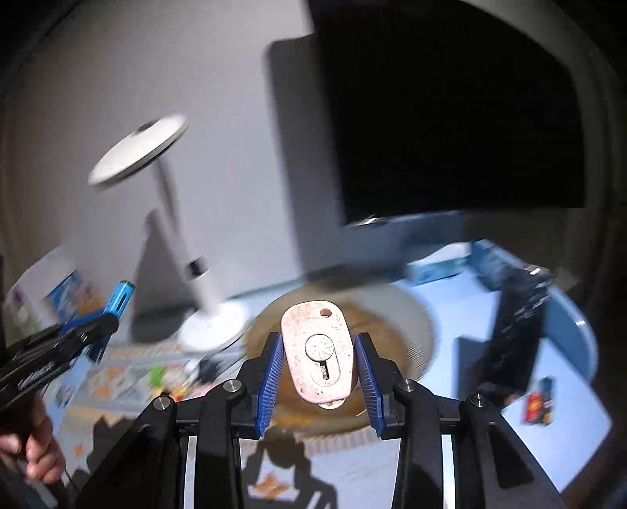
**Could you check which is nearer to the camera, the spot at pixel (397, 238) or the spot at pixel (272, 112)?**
The nearer one is the spot at pixel (272, 112).

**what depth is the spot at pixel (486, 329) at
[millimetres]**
I'd estimate 343 mm.

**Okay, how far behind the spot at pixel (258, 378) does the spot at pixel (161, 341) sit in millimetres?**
About 373 mm.

